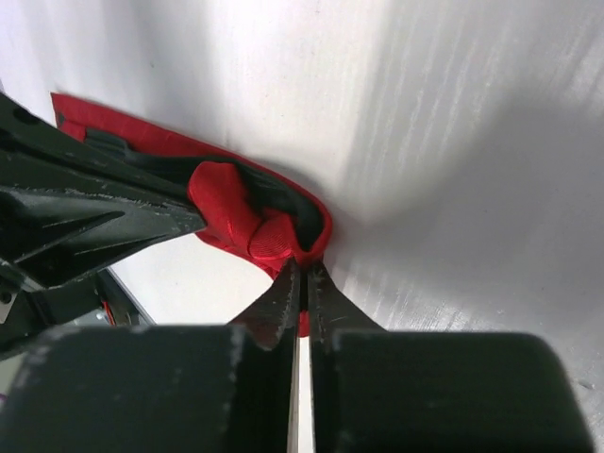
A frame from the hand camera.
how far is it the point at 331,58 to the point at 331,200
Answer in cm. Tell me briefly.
About 6.1 centimeters, straight-line.
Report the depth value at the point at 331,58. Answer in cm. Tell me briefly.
That's 14.6 centimeters.
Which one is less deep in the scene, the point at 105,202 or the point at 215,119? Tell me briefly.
The point at 105,202.
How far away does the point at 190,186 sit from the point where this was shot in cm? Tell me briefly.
Roughly 18.1 centimeters from the viewpoint.
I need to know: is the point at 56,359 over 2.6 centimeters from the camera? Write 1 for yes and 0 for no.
1
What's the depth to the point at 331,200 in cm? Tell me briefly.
17.1 centimeters.
